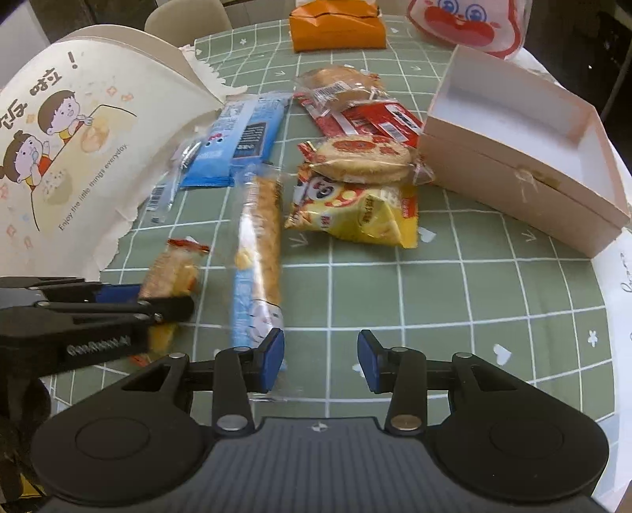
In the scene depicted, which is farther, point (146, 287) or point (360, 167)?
point (360, 167)

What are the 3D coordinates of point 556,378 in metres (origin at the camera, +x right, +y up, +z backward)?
(0.173, -0.081, -0.150)

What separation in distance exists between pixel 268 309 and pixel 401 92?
304 mm

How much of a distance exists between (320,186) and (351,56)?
30.1 centimetres

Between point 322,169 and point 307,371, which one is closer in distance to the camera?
point 307,371

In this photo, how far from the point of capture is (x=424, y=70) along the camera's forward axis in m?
0.330

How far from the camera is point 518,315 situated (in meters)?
0.177

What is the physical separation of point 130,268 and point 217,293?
10.6 centimetres

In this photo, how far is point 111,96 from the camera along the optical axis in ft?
0.749

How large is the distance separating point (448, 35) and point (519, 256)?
1.360 ft

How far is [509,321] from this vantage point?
0.177 metres

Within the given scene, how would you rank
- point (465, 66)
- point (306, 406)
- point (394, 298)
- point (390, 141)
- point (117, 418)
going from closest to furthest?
point (117, 418), point (306, 406), point (394, 298), point (390, 141), point (465, 66)

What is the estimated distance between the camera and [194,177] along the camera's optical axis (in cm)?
27.3

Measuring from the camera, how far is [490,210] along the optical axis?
8.63 inches

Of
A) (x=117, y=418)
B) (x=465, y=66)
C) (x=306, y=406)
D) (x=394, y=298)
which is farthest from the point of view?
(x=465, y=66)

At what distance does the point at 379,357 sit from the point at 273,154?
9.48 inches

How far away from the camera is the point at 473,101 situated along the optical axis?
0.289m

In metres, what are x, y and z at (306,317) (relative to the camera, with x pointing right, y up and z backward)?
(-0.009, -0.034, -0.200)

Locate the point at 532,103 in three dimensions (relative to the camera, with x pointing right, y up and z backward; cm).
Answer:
(27.1, 20.9, -25.6)

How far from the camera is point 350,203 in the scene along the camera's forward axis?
20.2cm

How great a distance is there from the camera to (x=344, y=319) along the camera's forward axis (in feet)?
0.645

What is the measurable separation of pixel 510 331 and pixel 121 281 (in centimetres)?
33.1
